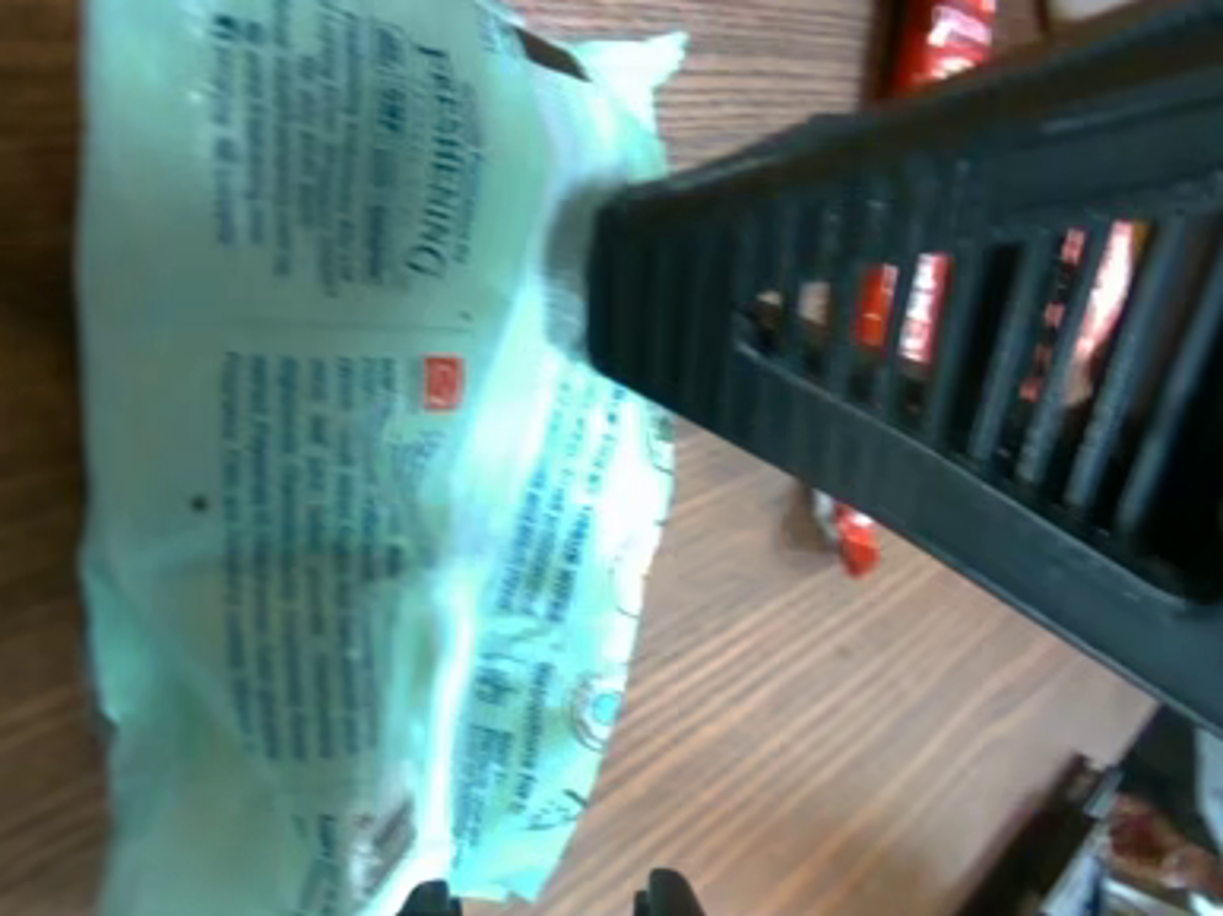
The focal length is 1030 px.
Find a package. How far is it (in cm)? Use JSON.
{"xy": [381, 483], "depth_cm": 9.7}
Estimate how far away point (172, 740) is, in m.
0.10
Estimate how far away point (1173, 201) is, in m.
0.08
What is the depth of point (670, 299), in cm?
9.7
